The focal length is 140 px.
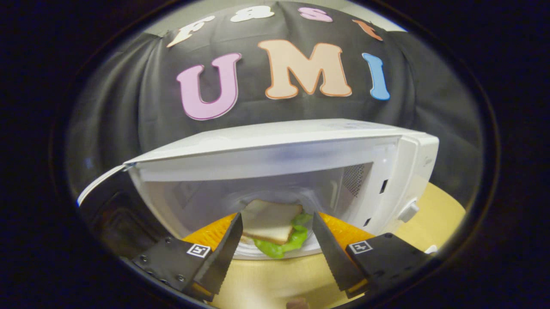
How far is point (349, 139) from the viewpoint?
0.11 meters

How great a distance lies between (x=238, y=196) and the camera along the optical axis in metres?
0.33

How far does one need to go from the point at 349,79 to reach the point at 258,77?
0.38 metres

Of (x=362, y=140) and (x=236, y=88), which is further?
(x=236, y=88)

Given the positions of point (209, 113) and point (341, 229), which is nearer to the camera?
point (341, 229)

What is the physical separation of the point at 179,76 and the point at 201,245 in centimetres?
67.7

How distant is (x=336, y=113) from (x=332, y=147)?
0.46m

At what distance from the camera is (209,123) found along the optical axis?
1.570 ft

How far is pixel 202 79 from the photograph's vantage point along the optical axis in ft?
1.33

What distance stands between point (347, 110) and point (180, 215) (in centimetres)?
64.9

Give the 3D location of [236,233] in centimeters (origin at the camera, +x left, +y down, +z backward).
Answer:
(3.8, 8.8, -11.5)

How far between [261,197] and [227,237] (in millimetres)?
242

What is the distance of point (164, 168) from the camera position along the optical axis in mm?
113

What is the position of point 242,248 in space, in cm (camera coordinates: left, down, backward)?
(5.8, 18.9, -19.2)

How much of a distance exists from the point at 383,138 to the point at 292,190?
27.8cm

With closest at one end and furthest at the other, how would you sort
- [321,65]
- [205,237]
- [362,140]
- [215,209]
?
[205,237], [362,140], [215,209], [321,65]

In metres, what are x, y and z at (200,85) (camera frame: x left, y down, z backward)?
(0.297, -0.327, -0.415)

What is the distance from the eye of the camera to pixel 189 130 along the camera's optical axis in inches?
19.03

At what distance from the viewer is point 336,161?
11.7 centimetres

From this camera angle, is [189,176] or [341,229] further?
[189,176]

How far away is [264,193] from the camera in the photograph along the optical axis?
0.34 metres

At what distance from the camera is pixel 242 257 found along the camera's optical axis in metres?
0.19

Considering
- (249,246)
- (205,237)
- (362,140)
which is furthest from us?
(249,246)
